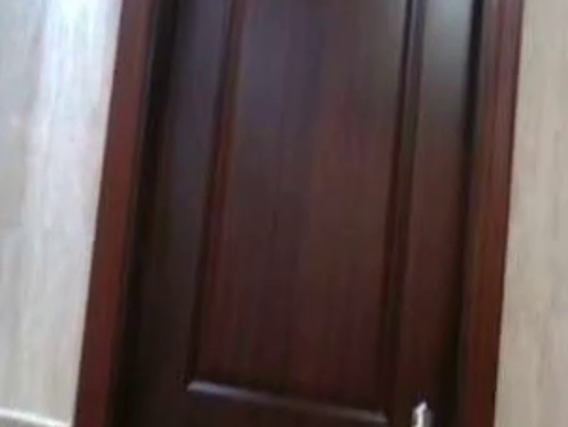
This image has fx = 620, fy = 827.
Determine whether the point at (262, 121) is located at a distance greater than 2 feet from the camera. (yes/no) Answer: Yes.
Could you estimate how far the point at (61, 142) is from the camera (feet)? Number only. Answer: 4.2
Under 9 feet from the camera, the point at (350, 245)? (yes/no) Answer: Yes.
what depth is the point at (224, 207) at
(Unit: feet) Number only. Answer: 4.3
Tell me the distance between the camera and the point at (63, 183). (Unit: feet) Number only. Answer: 4.1
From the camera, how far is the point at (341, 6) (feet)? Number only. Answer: 4.5
